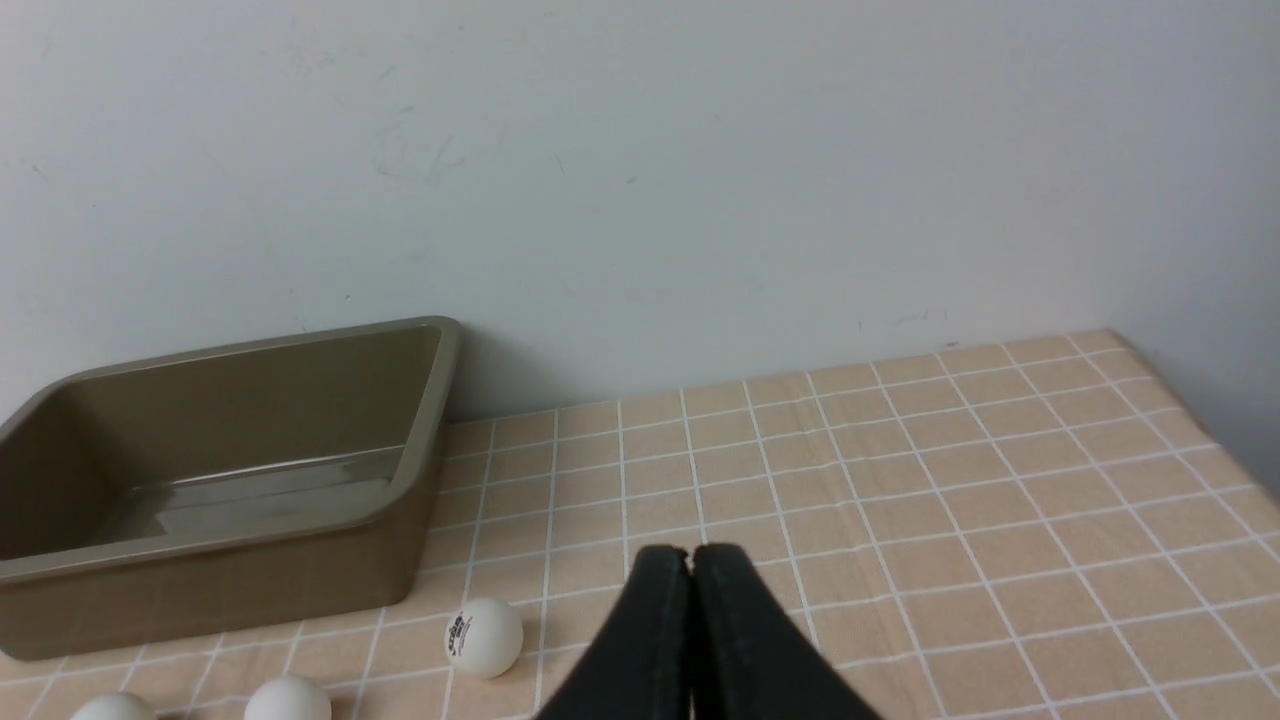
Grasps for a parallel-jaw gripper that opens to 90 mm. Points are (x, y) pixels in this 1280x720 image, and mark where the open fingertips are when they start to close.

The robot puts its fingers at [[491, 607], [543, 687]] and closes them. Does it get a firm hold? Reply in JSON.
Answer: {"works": false, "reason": "blocked"}

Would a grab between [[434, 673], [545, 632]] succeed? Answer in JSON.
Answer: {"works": true}

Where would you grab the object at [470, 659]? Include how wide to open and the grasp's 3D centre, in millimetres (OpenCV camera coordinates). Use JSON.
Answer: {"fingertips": [[450, 694], [530, 621]], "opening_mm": 56, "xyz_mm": [-88, 147, 476]}

